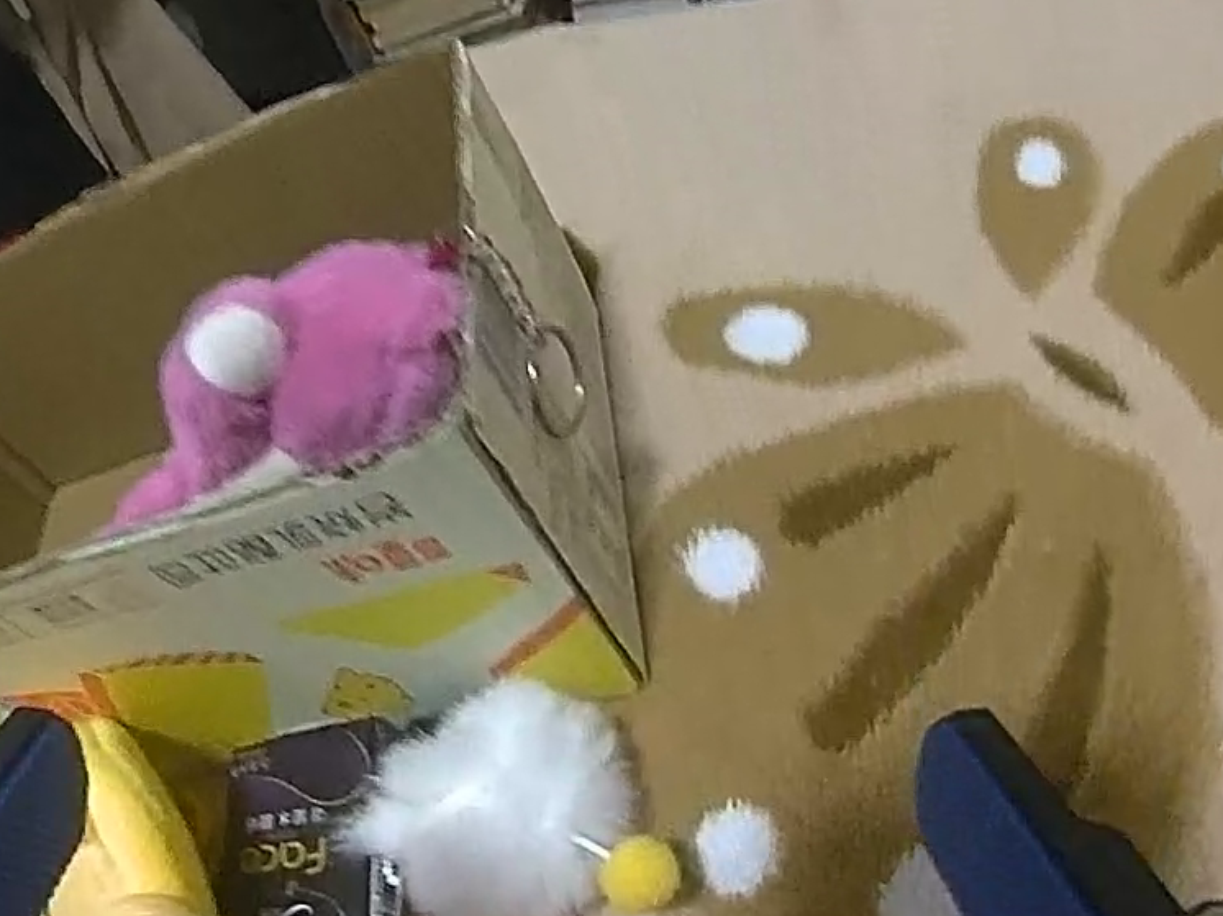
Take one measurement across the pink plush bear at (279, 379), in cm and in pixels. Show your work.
Actual span: about 3.7 cm
Endpoints: (252, 275), (302, 467)
Span in pixels = sqrt((302 - 252)^2 + (467 - 275)^2) = 198 px
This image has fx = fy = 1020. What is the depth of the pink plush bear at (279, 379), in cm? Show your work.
Distance from the camera = focal length * actual span / span in pixels = 1020 * 3.7 / 198 = 19.1 cm
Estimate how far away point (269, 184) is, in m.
0.29
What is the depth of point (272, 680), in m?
0.23
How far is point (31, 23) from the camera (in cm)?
106.6
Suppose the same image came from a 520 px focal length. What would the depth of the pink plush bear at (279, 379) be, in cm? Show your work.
Distance from the camera = focal length * actual span / span in pixels = 520 * 3.7 / 198 = 9.7 cm
